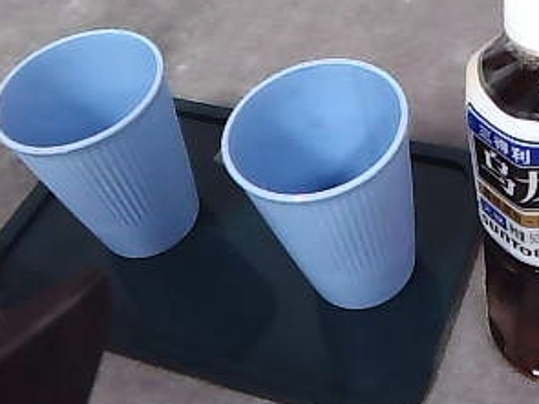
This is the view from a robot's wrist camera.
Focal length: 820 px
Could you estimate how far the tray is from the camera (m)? about 0.423 metres
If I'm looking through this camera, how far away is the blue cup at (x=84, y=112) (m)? about 0.439 metres
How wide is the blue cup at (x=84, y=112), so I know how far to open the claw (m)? about 0.075 metres
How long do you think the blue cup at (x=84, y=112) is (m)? about 0.121 metres
